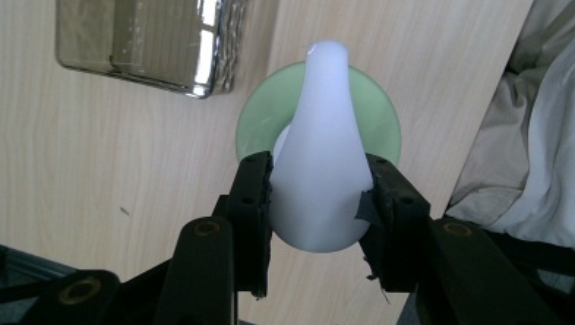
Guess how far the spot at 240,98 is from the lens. It's roughly 362 mm from the lens.
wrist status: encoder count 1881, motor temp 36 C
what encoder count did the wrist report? 1881 counts
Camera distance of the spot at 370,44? It's roughly 331 mm from the lens.
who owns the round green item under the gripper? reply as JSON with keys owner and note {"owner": null, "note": "can't tell ownership from the photo"}
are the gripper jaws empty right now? No, they're closed around a smooth, pale, pear-shaped object.
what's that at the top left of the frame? It's a see-through, smoky-tinted tray or container with ridges inside.
